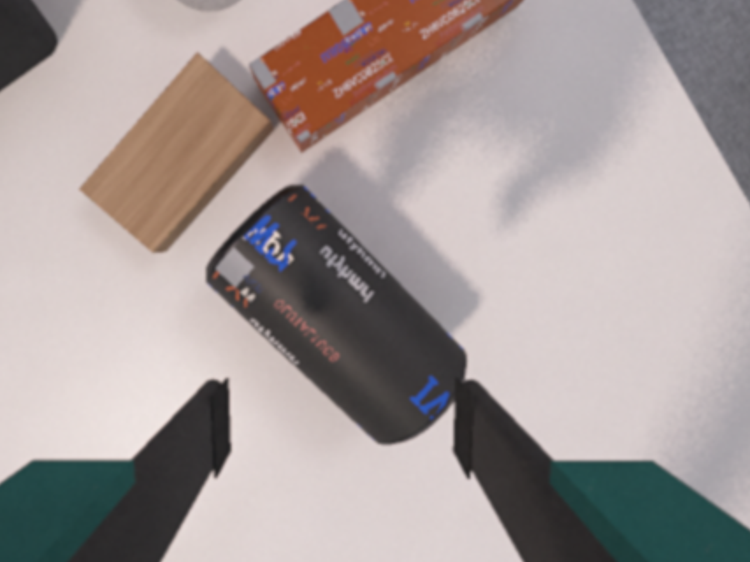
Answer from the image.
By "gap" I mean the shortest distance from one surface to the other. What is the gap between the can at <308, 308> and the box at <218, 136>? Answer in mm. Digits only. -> 29
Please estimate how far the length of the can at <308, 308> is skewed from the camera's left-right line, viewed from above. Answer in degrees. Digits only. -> 46
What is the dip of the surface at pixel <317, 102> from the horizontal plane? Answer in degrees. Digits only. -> 0
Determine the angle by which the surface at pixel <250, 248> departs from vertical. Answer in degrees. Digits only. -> 85
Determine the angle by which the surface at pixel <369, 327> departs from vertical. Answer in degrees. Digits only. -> 75
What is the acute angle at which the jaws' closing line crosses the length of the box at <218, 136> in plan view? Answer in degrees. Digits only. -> 47
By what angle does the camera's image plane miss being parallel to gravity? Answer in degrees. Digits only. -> 80
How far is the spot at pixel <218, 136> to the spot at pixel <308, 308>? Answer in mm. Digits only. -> 102
